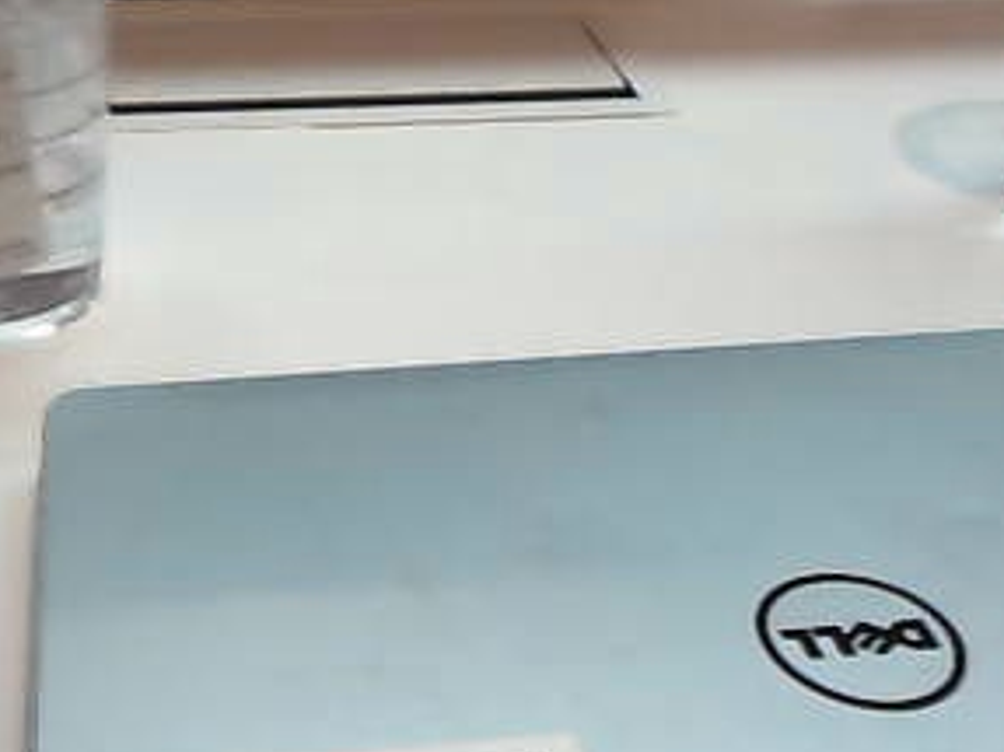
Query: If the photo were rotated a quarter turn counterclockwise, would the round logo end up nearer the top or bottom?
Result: Top
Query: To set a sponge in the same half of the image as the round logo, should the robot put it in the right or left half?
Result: Right
